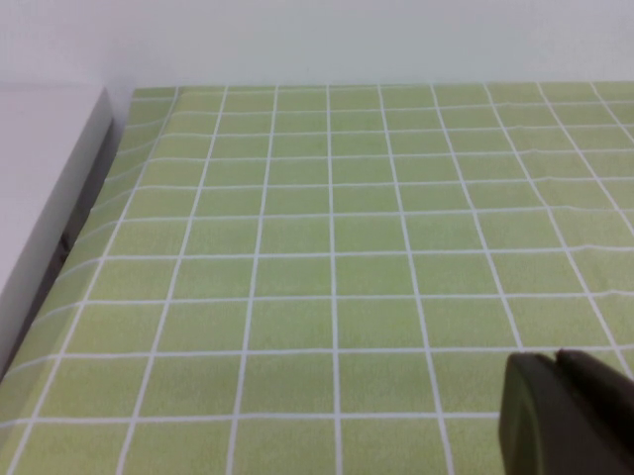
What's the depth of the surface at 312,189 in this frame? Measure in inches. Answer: About 17.0 inches.
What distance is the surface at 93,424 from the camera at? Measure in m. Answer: Roughly 0.280 metres from the viewpoint.
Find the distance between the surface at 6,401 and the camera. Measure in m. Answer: Somewhere near 0.294 metres.
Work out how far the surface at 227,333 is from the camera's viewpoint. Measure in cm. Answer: Maybe 32.2 centimetres.
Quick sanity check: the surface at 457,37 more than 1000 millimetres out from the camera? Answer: no
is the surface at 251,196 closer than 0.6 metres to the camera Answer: yes
